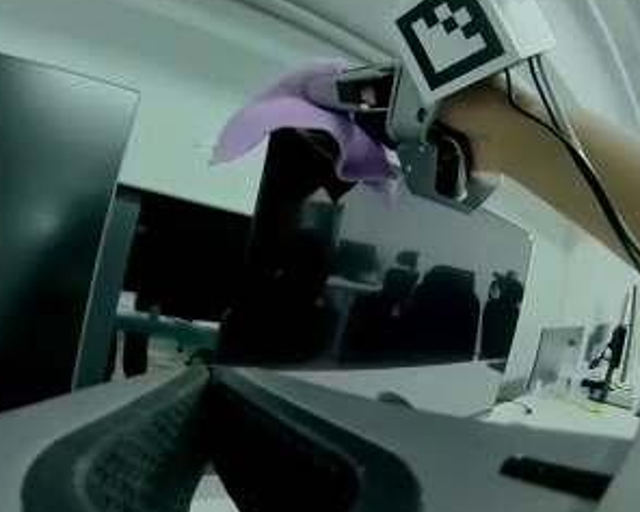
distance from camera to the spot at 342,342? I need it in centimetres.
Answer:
37.8cm
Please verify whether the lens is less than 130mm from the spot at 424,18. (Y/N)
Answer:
N
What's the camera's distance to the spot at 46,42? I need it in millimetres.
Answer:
430mm
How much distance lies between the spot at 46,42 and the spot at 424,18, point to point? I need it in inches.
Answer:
29.2in
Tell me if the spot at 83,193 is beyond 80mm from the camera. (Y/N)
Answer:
Y
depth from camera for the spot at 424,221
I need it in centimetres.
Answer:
43.4cm
